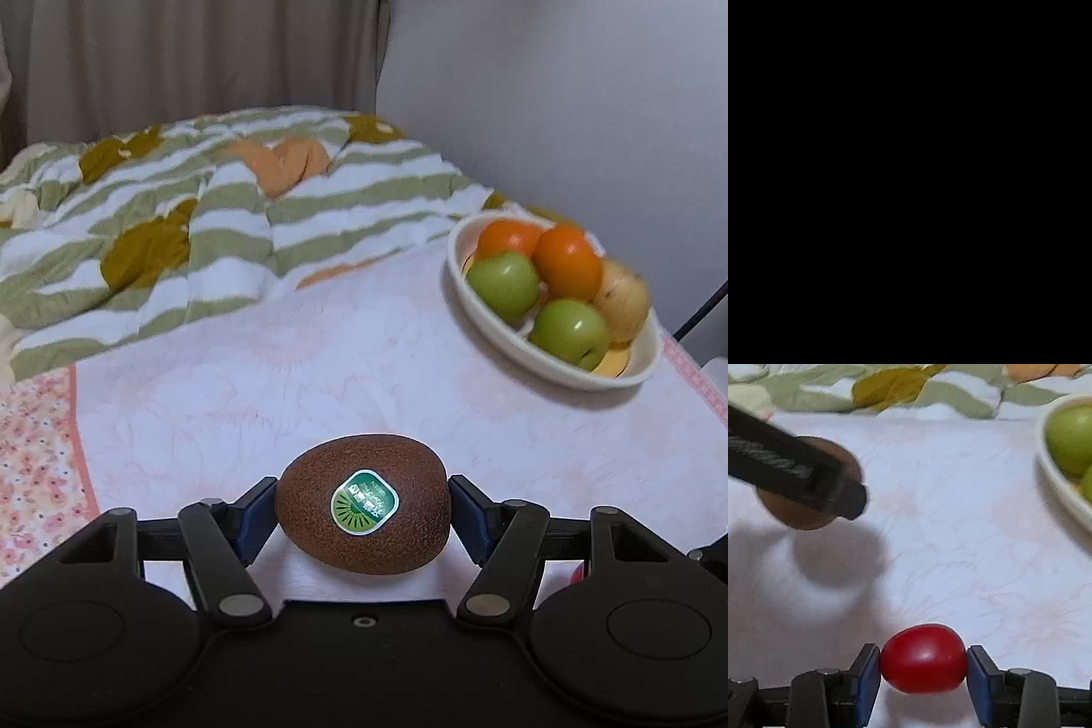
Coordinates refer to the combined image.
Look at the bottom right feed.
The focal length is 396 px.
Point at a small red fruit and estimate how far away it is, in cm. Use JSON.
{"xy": [923, 659], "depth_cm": 13.0}
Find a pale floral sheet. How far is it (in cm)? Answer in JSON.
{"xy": [1021, 606], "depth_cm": 22.2}
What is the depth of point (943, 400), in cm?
59.5
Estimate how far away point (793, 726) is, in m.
0.072
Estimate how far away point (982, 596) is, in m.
0.226
